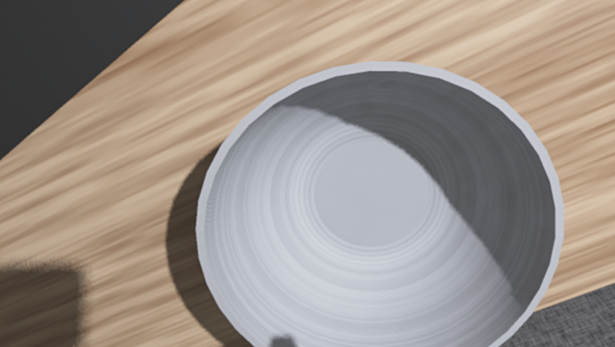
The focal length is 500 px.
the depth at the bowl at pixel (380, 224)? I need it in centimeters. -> about 23.8 centimeters
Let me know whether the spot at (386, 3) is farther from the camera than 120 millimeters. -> yes
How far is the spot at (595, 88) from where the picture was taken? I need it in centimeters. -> about 21.2 centimeters
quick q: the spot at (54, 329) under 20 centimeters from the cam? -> no
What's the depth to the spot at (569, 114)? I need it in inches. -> about 8.5 inches
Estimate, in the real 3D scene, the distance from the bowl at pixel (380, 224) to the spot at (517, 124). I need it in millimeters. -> about 90 millimeters
